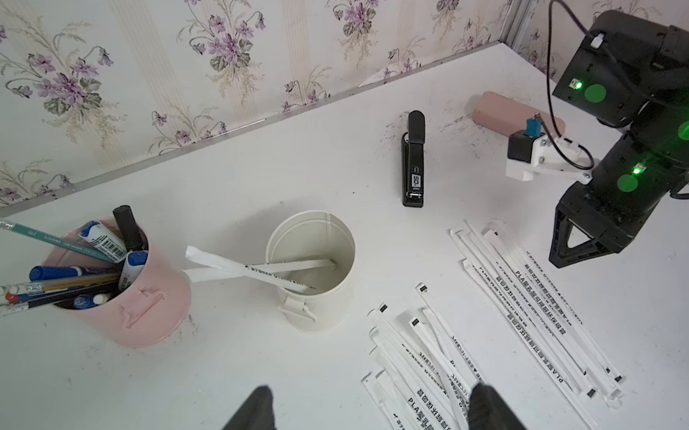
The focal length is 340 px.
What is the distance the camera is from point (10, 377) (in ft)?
1.34

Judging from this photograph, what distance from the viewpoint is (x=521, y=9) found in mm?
769

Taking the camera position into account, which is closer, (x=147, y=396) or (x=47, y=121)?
(x=147, y=396)

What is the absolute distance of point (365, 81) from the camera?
719mm

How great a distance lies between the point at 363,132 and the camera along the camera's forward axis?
2.023 feet

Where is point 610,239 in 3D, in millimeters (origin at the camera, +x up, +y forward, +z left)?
(-21, 289, -243)

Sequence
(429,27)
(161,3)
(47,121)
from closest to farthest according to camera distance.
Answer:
(161,3) → (47,121) → (429,27)

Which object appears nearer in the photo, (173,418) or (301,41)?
(173,418)

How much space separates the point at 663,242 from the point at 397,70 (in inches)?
22.55

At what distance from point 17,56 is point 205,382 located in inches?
16.35

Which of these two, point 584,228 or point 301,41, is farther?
point 301,41

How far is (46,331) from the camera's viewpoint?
0.43 meters

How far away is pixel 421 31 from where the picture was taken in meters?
0.70

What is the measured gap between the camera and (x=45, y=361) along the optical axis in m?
0.42

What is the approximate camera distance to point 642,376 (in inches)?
15.51

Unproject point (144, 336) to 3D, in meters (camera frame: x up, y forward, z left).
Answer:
(-0.123, 0.401, 0.213)

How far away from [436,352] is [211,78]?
50.4cm

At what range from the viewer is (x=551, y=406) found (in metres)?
0.38

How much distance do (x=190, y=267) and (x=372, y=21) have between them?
1.645 feet

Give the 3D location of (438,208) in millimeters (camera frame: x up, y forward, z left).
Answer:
(10, 527, -150)

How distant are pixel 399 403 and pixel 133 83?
0.53 metres

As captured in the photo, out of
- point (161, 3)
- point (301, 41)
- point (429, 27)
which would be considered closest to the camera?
point (161, 3)

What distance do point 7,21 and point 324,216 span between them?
40.1cm
